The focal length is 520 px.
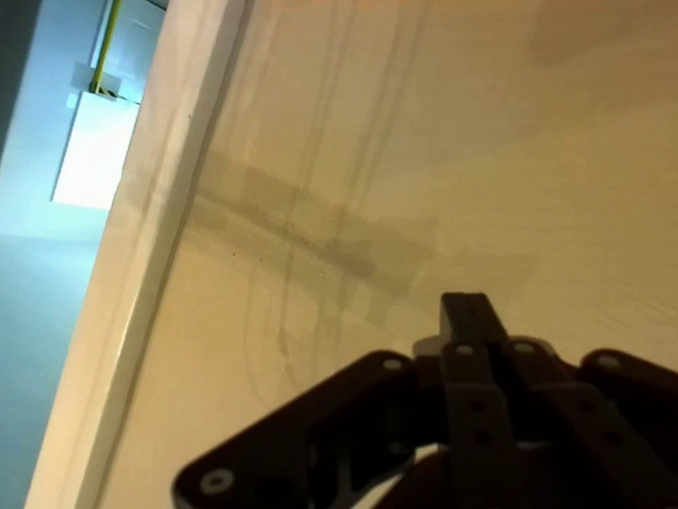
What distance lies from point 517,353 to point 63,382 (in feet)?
1.710

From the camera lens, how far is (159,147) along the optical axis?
45.8 centimetres

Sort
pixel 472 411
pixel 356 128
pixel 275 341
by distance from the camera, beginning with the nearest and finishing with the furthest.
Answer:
pixel 472 411, pixel 356 128, pixel 275 341

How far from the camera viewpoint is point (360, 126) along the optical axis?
36.2 centimetres

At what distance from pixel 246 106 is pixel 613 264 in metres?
0.296

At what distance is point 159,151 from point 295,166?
5.46 inches

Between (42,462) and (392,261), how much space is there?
0.433m

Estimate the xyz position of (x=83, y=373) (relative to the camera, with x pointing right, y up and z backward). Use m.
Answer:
(-0.240, -0.112, -0.506)

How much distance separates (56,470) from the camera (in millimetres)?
519

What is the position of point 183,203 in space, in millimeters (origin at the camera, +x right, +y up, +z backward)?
(-132, 44, -454)

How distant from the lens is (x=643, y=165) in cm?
26.5

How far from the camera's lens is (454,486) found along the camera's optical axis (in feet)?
0.245

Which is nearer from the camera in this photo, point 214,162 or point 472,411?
point 472,411

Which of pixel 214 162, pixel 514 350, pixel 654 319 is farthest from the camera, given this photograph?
pixel 214 162

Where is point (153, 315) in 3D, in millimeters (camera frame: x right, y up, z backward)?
(-163, -54, -471)

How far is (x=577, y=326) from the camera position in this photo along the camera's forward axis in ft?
0.914

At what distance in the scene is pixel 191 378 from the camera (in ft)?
1.444

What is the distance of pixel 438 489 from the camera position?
0.084 metres

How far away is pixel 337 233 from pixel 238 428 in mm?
174

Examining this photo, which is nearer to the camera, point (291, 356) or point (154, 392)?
point (291, 356)

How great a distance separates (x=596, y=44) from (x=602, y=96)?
0.099 feet

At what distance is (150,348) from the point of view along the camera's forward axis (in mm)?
472

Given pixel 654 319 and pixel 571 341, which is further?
pixel 571 341
